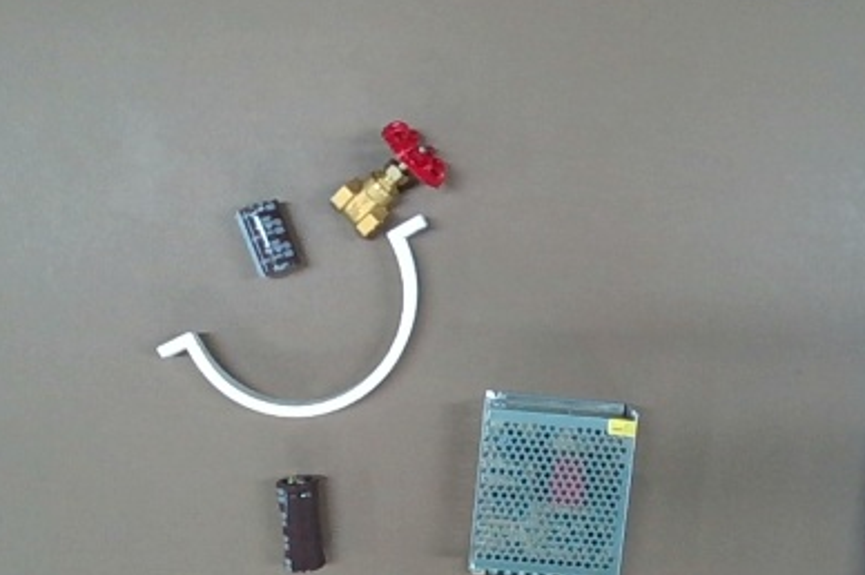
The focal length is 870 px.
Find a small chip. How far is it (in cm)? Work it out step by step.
Location: (266, 228)
Endpoints: (257, 204), (281, 274)
Apparent size = sqrt((281 - 257)^2 + (274 - 204)^2) = 74 px
Real size: about 4.8 cm
Distance = focal length * real size / apparent size = 870 * 4.8 / 74 = 56.4 cm
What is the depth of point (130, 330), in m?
0.60
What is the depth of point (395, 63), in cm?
58.1
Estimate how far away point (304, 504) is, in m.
0.59
